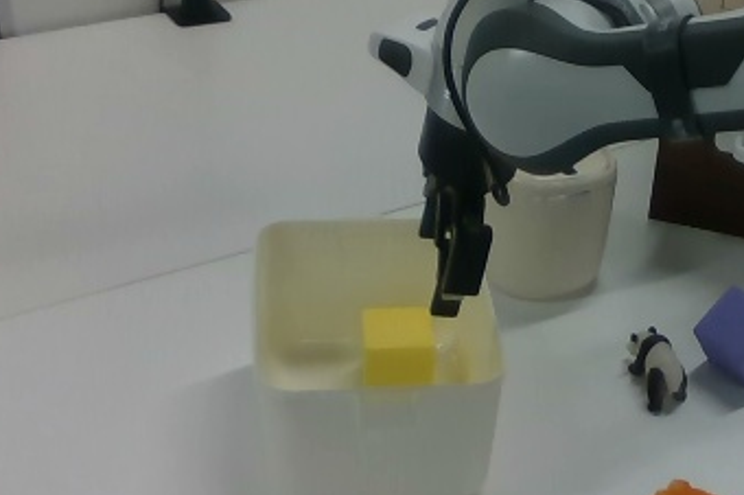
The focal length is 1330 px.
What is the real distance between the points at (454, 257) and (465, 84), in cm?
19.9
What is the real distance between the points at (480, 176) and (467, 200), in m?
0.023
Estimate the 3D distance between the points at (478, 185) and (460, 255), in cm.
5.2
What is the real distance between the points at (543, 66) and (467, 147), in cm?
19.4
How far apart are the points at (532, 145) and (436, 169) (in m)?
0.197
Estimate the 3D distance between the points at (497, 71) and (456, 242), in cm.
21.3
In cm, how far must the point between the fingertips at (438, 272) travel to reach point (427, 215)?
4.9
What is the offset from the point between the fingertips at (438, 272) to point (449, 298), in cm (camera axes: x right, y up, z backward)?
1.3, -2.0, 5.6
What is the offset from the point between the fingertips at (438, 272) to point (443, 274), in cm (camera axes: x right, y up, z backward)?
1.0, -0.2, 7.2
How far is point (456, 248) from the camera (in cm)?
95.3
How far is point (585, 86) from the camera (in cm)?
74.4
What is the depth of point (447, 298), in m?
1.005
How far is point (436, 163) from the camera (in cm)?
95.3
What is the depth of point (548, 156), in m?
0.779
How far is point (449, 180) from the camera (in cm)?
95.6
